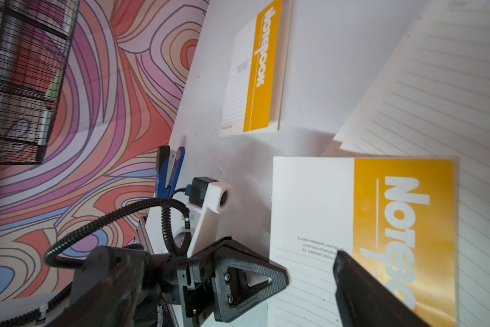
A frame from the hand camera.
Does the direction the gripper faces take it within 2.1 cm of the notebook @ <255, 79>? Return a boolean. false
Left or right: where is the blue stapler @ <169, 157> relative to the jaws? left
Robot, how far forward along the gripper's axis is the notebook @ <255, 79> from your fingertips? around 27.6 cm
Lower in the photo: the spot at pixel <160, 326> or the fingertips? the spot at pixel <160, 326>
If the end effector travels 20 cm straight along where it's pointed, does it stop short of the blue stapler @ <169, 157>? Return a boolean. true
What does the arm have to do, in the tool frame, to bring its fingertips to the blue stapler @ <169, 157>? left: 18.4 cm / down: 14.9 cm / forward: 37.4 cm
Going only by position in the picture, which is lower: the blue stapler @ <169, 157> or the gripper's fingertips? the gripper's fingertips
